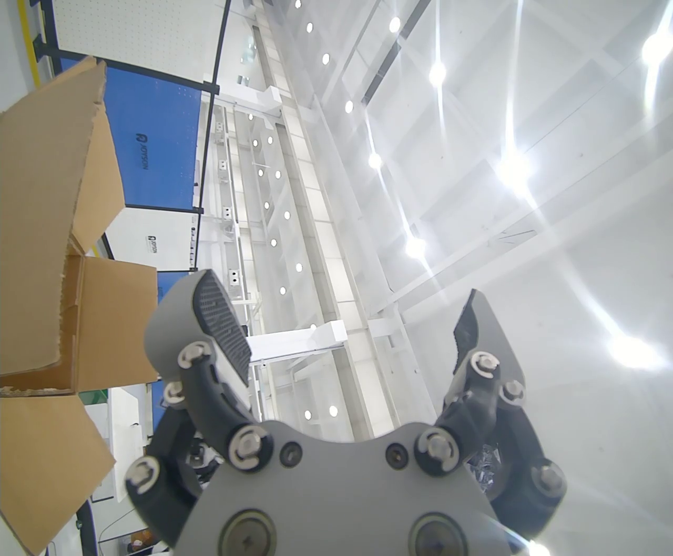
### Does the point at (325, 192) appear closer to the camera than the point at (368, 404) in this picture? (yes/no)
no

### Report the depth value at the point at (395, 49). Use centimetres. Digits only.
465

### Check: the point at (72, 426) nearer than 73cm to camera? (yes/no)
yes

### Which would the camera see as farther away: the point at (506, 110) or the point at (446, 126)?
point at (446, 126)

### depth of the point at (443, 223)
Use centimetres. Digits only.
432

